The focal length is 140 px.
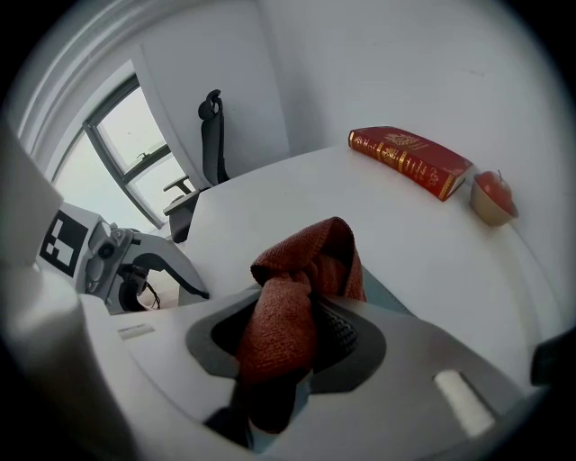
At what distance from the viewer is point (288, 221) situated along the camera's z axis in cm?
20.0

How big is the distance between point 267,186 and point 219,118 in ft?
2.24

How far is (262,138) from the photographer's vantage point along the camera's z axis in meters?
1.10

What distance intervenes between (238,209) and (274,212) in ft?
0.24

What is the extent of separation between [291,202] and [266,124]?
3.905 feet

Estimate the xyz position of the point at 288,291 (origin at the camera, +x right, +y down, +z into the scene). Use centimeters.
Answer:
(0.0, 4.2, 8.4)

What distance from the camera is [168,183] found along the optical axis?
4.022ft

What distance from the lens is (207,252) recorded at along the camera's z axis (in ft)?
0.62

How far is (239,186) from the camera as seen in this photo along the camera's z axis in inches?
11.72

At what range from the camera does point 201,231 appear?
223 millimetres

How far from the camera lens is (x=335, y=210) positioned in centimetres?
19.6

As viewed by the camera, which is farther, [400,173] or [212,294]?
[400,173]

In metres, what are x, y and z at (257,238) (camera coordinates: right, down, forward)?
(-0.044, 0.016, 0.190)

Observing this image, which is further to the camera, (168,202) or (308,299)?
(168,202)

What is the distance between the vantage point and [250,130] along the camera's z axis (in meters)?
1.01

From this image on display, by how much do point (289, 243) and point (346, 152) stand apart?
1.110 feet

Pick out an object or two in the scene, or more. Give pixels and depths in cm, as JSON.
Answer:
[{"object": "red cloth", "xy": [297, 289], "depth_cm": 8.8}]

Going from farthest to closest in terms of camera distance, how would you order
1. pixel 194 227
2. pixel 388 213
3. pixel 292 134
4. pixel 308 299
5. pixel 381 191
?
1. pixel 292 134
2. pixel 194 227
3. pixel 381 191
4. pixel 388 213
5. pixel 308 299
